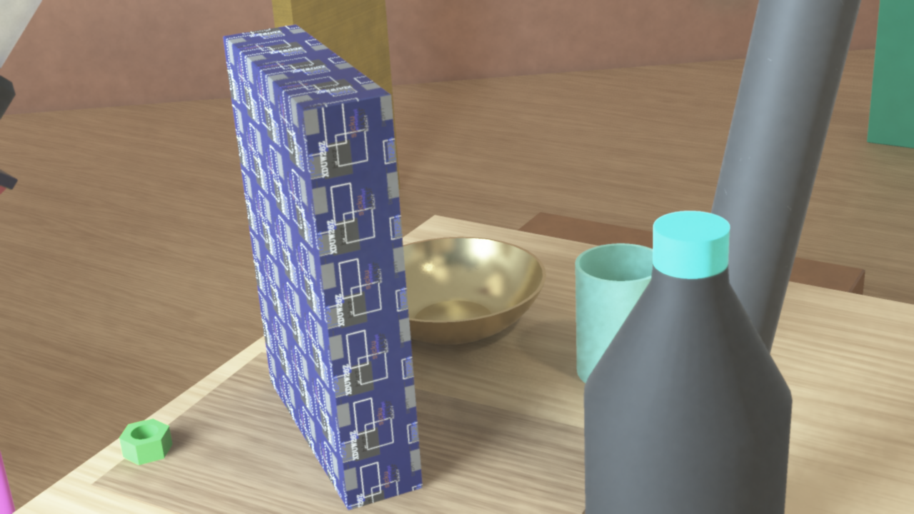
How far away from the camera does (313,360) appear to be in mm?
850

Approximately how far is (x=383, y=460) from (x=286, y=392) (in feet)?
0.470

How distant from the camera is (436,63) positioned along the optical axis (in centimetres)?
436.2

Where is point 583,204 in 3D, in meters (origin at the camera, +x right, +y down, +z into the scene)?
(0.338, -0.141, 3.334)

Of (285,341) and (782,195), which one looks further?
(285,341)

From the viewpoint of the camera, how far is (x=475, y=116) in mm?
4038

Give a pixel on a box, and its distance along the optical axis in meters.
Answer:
[328,255], 0.771 meters

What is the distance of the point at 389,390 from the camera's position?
32.57 inches

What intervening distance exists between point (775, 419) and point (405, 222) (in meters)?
2.802

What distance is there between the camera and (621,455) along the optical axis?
51.1 centimetres

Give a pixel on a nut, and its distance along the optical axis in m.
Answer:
(146, 441), 0.912 m

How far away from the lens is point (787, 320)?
106.3 cm

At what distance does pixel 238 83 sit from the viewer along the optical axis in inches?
34.53

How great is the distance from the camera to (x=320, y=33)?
3.048 metres

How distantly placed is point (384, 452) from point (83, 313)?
7.309ft

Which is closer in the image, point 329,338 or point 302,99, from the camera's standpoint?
point 302,99

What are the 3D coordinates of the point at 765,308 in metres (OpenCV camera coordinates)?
(0.176, 0.029, 0.707)

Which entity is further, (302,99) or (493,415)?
(493,415)

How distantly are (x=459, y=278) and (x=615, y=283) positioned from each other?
23.5 cm
